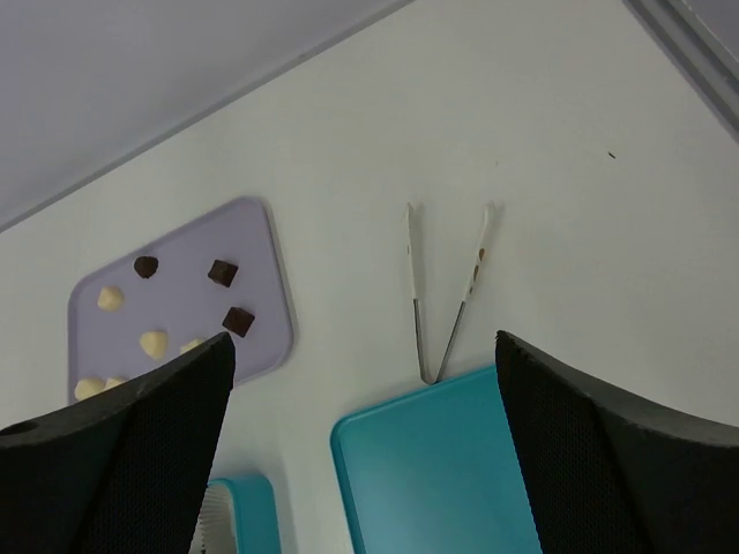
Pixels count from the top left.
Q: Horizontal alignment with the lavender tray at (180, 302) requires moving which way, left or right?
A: The lavender tray at (180, 302)? left.
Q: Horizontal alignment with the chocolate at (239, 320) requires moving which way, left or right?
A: The chocolate at (239, 320)? left.
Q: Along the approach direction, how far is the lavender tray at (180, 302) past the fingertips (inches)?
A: Around 10 in forward.
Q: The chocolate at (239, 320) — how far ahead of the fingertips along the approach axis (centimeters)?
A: 20 cm forward.
